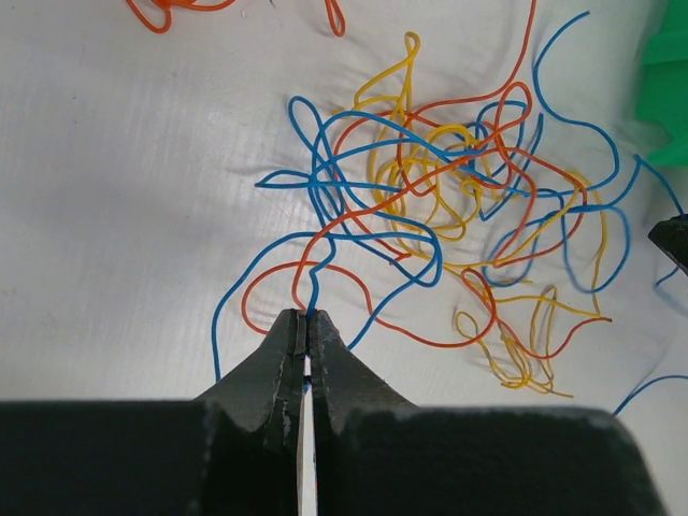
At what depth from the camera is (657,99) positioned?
0.257 m

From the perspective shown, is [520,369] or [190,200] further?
[520,369]

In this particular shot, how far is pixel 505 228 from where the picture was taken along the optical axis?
26.5cm

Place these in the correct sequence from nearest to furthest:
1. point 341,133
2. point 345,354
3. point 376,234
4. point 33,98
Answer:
point 345,354 → point 33,98 → point 341,133 → point 376,234

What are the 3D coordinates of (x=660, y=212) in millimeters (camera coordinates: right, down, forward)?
(195, -28, 300)

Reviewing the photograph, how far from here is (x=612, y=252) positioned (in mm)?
296

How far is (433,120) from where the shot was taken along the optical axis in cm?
23.2

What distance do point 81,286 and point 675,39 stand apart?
0.310 meters

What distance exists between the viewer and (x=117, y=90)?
181mm

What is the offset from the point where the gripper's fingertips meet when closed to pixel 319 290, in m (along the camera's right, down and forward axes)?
(0.000, -0.003, 0.087)

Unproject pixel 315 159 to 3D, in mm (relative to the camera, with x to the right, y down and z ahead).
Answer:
(-14, -46, 217)

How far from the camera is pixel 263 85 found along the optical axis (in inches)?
7.89

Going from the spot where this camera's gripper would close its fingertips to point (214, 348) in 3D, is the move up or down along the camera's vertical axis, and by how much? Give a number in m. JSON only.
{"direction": "down", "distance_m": 0.026}

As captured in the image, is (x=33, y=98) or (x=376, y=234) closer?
(x=33, y=98)

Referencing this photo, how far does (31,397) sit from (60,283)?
57 millimetres

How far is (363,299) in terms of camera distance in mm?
246

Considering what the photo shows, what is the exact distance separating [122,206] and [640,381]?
0.350m

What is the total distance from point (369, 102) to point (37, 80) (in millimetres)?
138

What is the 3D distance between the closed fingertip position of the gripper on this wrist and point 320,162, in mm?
94

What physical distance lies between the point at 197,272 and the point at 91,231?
0.157 ft

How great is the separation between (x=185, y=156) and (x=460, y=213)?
0.468 feet

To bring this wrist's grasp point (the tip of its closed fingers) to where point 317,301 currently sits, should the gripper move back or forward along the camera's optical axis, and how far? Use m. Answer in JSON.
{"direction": "forward", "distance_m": 0.089}

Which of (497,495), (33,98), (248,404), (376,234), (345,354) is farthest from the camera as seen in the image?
(376,234)

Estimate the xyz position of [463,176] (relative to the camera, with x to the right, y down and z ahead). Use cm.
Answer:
(6.1, -4.2, 24.6)

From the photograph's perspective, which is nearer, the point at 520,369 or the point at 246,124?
the point at 246,124

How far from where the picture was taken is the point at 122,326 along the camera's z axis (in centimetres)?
20.5

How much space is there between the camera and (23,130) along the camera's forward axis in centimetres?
17.3
